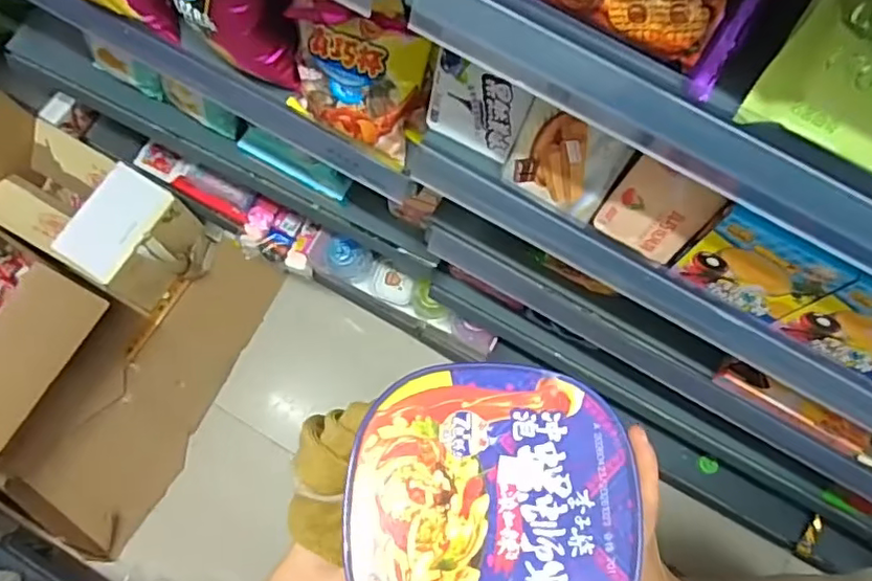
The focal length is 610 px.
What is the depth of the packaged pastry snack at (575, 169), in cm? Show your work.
Edges: (517, 138), (611, 187)
Actual size ≈ 10.2 cm
Apparent size = √((611 − 517)² + (187 − 138)²) = 106 px
Distance from the camera = focal length × actual size / apparent size = 610 × 10.2 / 106 = 58.7 cm
